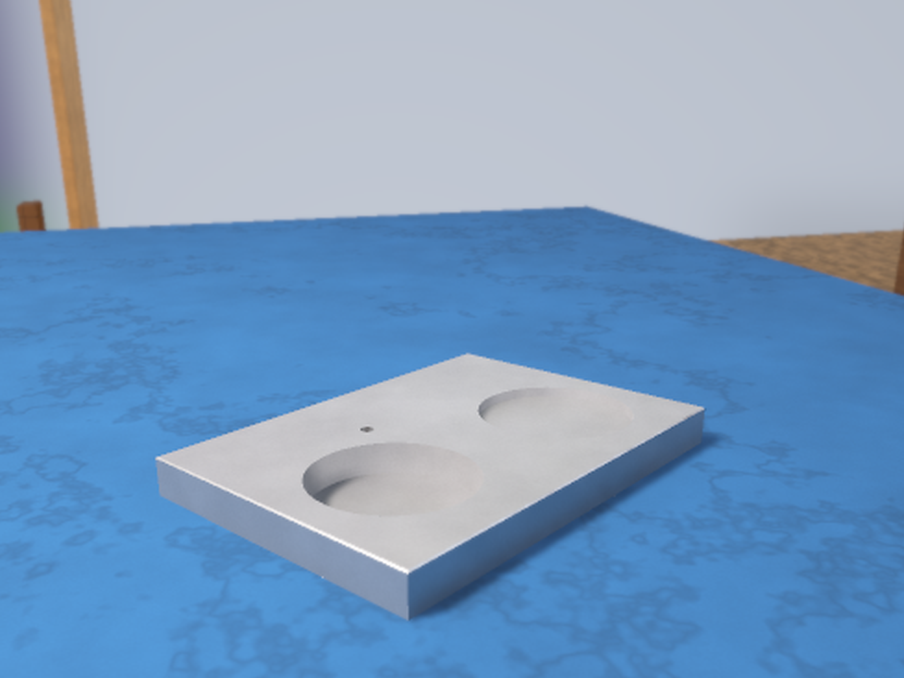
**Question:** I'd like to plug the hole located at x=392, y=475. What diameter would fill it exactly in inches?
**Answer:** 2

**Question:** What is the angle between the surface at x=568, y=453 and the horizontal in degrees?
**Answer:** 0

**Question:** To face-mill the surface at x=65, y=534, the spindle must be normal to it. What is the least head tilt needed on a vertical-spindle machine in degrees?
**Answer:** 0

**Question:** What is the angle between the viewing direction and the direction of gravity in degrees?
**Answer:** 75

